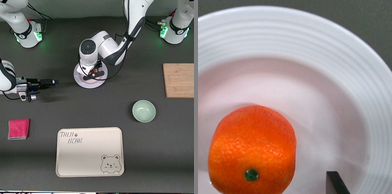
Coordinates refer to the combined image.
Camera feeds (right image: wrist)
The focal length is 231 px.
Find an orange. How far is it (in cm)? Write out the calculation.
Location: (252, 154)
Edge pixels: (211, 140), (294, 168)
Apparent span = √((294 − 211)² + (168 − 140)²) = 88 px
Actual span ≈ 5.6 cm
Distance = focal length × actual span / apparent span = 231 × 5.6 / 88 = 14.7 cm
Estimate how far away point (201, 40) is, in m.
0.149
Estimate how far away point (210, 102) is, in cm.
17.4
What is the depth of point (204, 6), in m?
0.164
